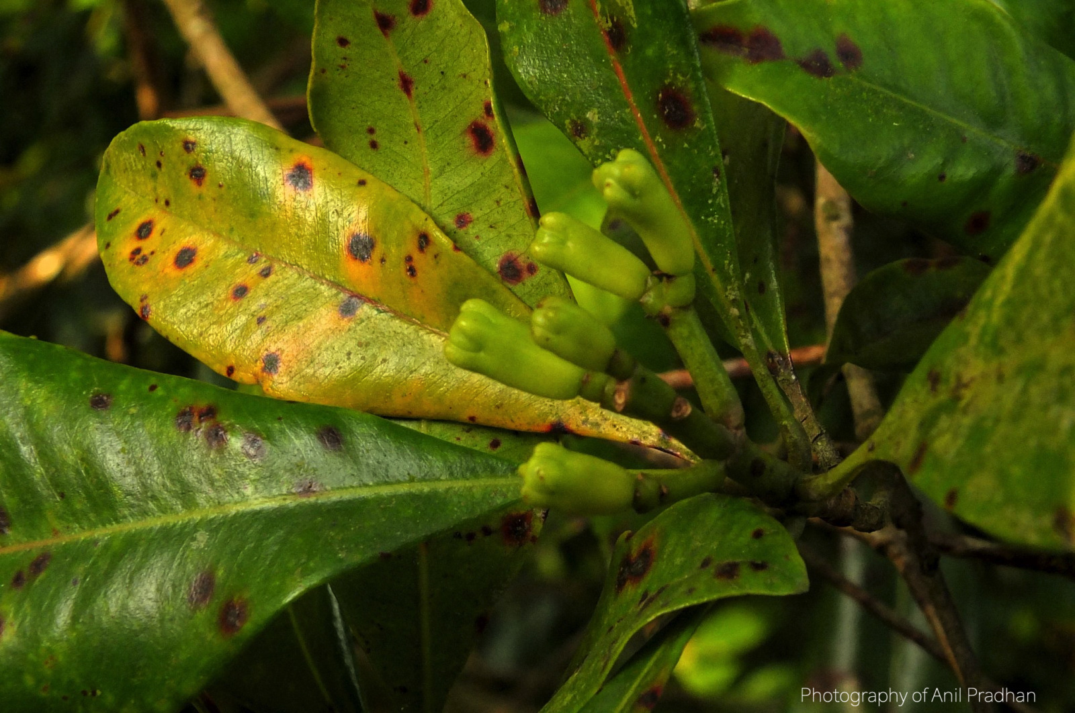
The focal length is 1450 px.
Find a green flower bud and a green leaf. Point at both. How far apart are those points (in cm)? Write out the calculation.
Green flower bud: pixel (508, 354), depth ≈ 17.0 cm
Green leaf: pixel (304, 277), depth ≈ 20.8 cm
Offset across the image ≈ 3.2 cm
Depth offset = 20.8 - 17.0 = 3.8 cm
Straight-line distance = √(offset across the image² + depth offset²) = √(3.2² + 3.8²) = 5.0 cm
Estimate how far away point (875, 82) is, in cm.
19.2
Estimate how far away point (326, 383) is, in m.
0.202
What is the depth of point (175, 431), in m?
0.192
